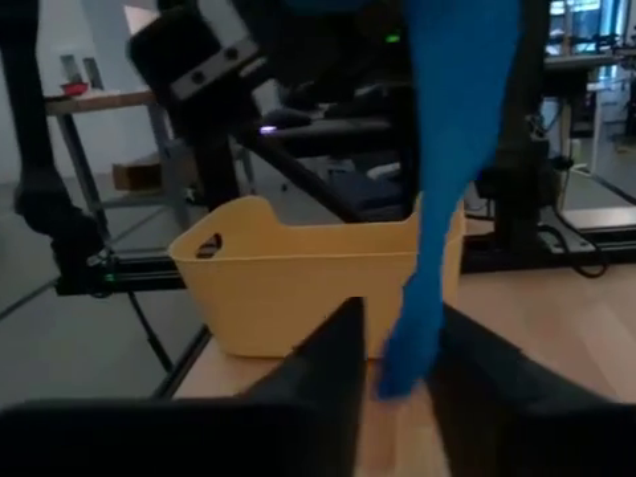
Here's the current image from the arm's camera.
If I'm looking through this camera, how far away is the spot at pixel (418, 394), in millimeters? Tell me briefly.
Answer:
Looking through the camera, the spot at pixel (418, 394) is about 352 millimeters away.
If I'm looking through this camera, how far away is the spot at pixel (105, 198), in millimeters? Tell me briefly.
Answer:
Looking through the camera, the spot at pixel (105, 198) is about 2801 millimeters away.
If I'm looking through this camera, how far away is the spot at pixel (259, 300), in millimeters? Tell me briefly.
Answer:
Looking through the camera, the spot at pixel (259, 300) is about 381 millimeters away.
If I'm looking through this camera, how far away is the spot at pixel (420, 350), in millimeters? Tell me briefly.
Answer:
Looking through the camera, the spot at pixel (420, 350) is about 88 millimeters away.
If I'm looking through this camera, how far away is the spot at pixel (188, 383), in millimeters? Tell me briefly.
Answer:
Looking through the camera, the spot at pixel (188, 383) is about 416 millimeters away.
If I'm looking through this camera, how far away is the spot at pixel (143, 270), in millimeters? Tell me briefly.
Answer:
Looking through the camera, the spot at pixel (143, 270) is about 664 millimeters away.
